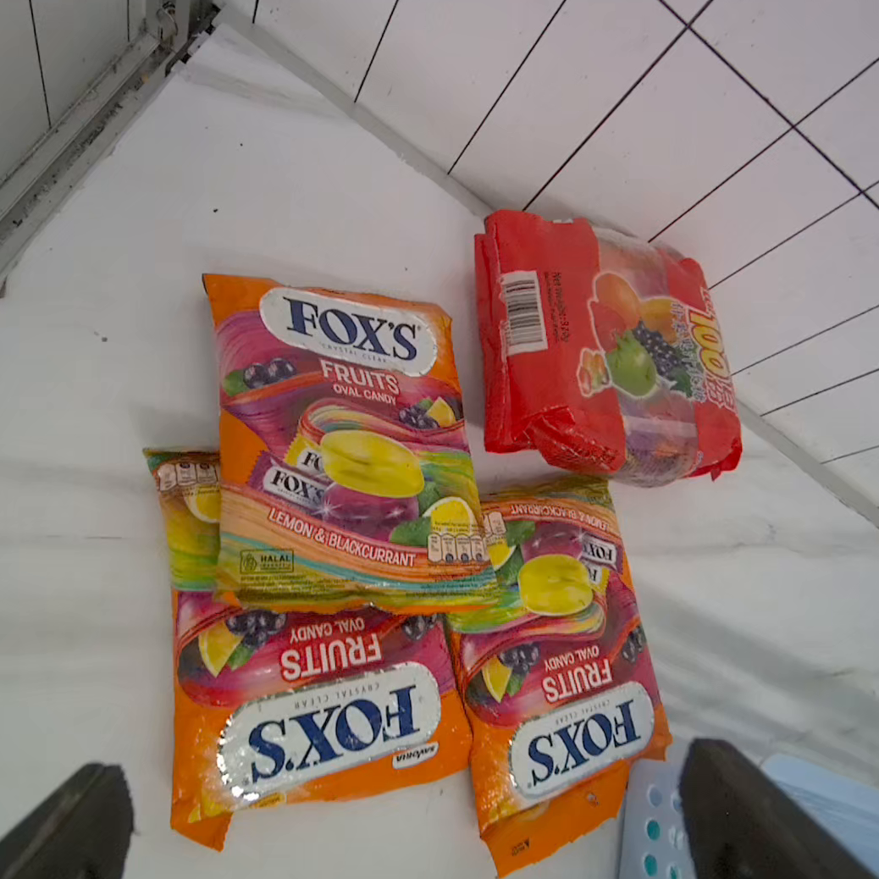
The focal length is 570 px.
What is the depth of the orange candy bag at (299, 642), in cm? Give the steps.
True span ≈ 12.3 cm
Endpoints: (173, 651), (444, 632)
Span in the image = √((444 - 173)² + (651 - 632)²) = 272 px
Distance = focal length × true span / span in the image = 570 × 12.3 / 272 = 25.8 cm
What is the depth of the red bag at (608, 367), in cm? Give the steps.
True span ≈ 14.4 cm
Endpoints: (600, 229), (615, 477)
Span in the image = √((615 - 600)² + (477 - 229)²) = 248 px
Distance = focal length × true span / span in the image = 570 × 14.4 / 248 = 33.1 cm
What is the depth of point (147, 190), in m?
0.300
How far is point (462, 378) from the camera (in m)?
0.348
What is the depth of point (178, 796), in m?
0.213
